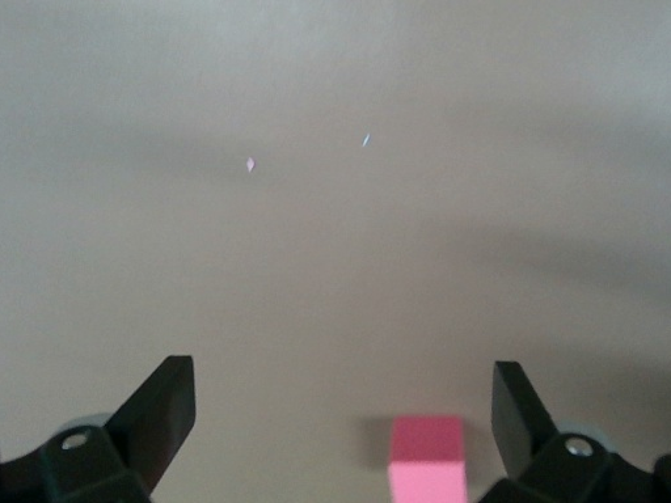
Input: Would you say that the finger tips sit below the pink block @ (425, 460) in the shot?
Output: No.
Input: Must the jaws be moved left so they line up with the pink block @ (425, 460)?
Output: no
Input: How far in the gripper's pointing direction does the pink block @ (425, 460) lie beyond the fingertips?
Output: Approximately 9.2 in.
